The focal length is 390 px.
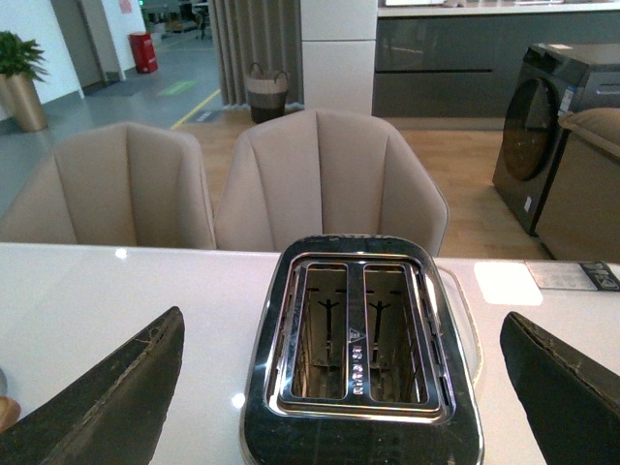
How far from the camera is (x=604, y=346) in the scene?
20.53 inches

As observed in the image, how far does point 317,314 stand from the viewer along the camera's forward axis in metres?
0.402

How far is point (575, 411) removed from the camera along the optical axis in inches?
2.97

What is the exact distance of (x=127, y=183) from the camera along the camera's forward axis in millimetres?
864

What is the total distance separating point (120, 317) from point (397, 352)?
0.428m

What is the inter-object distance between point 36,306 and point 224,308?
30.8cm

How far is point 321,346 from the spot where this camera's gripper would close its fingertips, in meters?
0.348

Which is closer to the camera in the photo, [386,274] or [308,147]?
[386,274]

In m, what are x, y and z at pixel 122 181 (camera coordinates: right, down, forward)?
(-0.420, -0.124, 0.860)

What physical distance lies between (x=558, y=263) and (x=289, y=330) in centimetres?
57.7

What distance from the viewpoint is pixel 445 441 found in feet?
0.728

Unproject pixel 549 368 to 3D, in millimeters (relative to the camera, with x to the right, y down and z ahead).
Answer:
(51, 28, 82)

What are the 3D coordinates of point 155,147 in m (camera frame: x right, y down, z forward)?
(-0.330, -0.190, 0.820)

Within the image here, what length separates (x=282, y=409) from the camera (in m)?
0.241

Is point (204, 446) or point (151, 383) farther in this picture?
point (204, 446)

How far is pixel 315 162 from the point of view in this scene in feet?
2.860

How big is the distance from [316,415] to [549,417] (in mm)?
175

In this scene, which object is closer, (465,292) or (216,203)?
(465,292)

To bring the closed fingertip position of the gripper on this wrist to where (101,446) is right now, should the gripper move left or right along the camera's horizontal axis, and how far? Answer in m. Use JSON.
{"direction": "left", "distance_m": 0.044}

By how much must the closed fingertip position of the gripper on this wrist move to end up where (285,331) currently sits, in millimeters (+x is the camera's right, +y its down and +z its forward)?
(-27, 53, 205)

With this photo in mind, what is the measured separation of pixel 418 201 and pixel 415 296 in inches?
21.58

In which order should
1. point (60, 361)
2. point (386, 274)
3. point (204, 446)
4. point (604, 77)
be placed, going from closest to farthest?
point (386, 274) < point (204, 446) < point (60, 361) < point (604, 77)

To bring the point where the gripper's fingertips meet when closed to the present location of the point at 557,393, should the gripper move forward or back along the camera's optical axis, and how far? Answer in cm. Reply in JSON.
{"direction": "back", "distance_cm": 2.0}

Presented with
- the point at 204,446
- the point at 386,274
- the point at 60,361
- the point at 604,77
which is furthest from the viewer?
the point at 604,77

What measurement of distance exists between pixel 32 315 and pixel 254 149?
49.8 cm

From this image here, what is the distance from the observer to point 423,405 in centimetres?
24.3

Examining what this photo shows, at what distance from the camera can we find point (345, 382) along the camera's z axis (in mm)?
259
